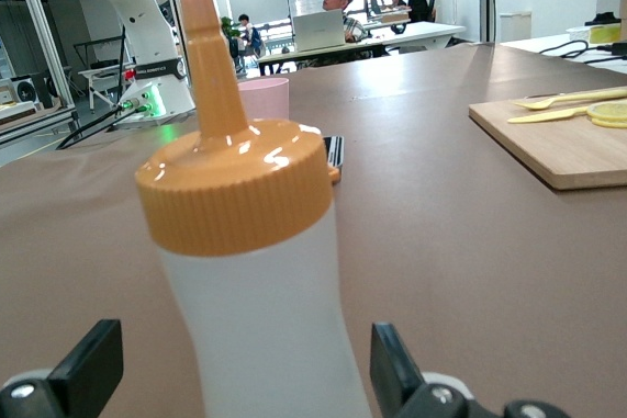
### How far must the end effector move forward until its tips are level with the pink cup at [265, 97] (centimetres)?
36.1

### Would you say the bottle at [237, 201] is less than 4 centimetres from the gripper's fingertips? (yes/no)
No

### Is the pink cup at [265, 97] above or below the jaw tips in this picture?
Above

